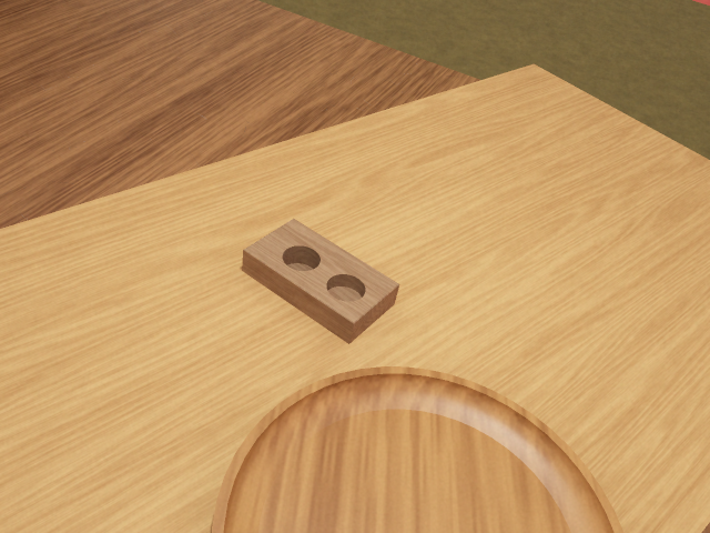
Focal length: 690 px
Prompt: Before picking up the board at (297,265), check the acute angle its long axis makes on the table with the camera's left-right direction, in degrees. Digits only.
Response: 37

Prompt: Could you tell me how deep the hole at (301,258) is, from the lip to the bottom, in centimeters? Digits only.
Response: 1.4

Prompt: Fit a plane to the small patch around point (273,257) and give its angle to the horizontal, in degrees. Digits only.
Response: 0

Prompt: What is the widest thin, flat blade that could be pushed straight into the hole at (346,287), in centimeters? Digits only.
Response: 2.2

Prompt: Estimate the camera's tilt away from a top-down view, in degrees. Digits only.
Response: 49

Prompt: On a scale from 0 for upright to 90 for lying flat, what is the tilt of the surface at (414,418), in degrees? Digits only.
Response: 90

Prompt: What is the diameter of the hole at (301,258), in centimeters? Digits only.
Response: 2.2

